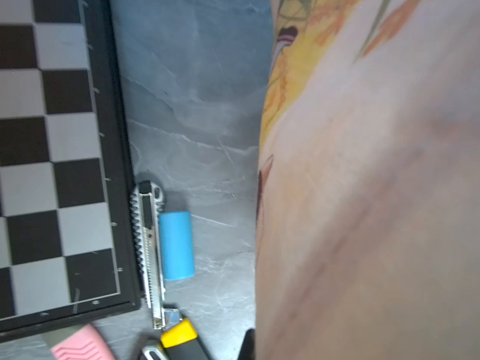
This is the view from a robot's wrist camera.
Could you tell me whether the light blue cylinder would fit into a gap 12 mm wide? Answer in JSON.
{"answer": false}

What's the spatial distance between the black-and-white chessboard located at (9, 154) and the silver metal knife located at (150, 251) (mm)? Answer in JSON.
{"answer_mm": 128}

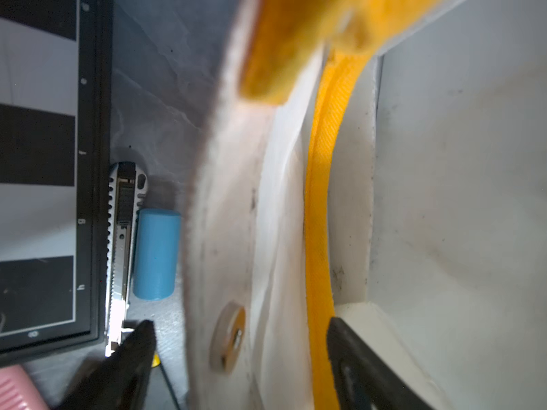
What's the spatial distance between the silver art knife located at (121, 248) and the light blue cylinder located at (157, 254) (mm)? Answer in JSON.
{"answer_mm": 25}

